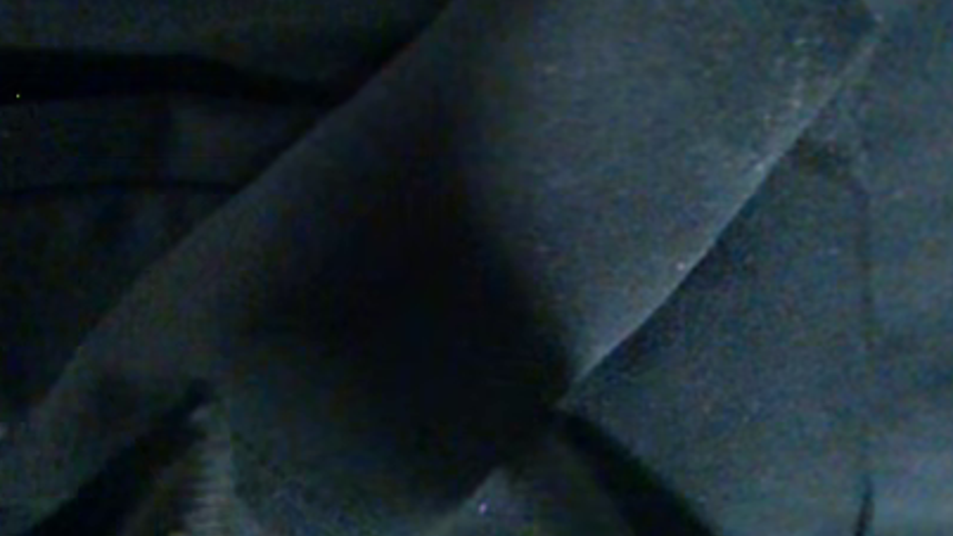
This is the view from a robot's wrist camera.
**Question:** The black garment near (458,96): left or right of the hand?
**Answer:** right

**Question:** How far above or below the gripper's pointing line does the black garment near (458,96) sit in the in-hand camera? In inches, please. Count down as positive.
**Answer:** -1.5

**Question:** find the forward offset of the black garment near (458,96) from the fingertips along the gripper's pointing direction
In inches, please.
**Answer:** 0.7

